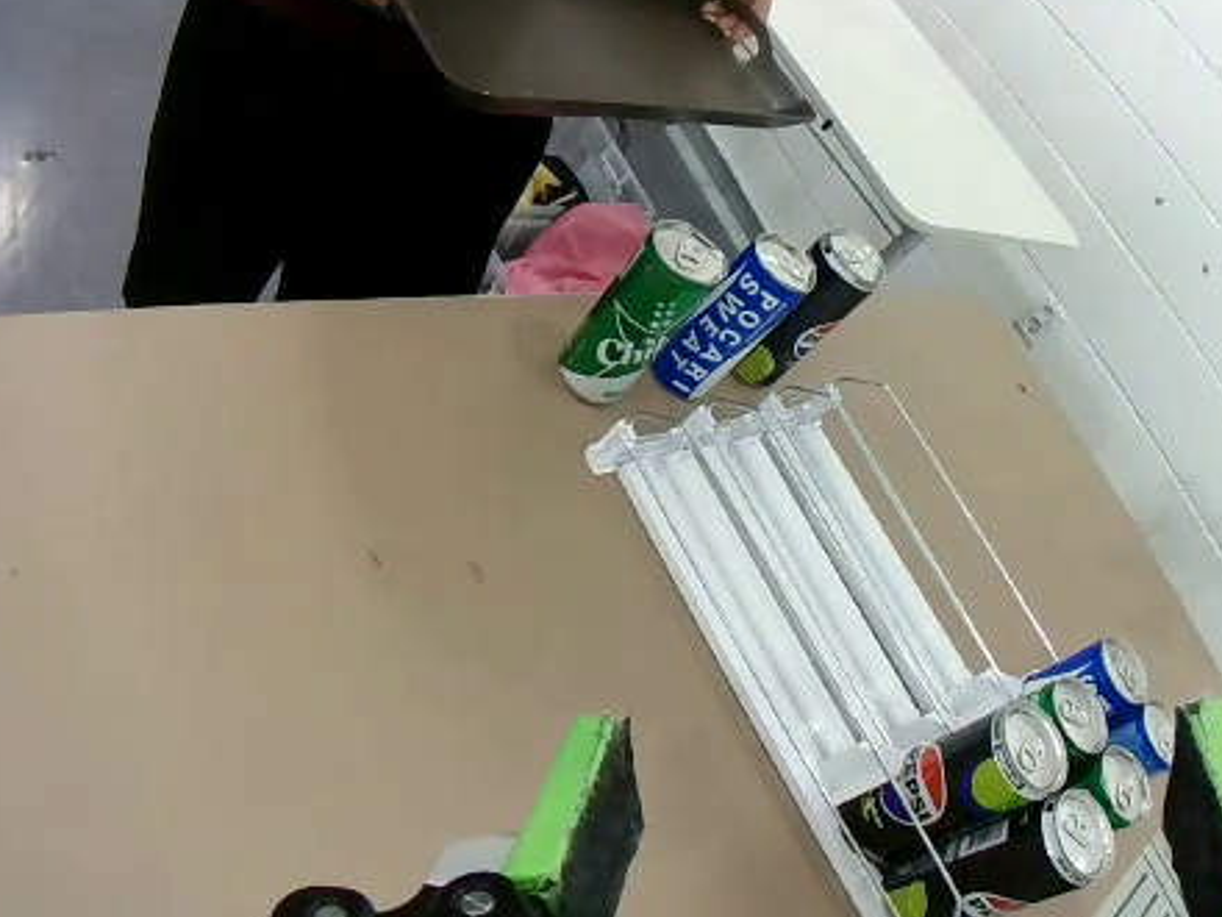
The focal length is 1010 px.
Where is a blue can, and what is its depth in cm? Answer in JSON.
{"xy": [770, 279], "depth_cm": 65.1}
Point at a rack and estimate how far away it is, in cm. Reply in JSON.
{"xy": [845, 668], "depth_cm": 65.9}
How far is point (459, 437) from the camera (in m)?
0.58
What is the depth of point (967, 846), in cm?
51.6
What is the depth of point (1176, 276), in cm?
191.5
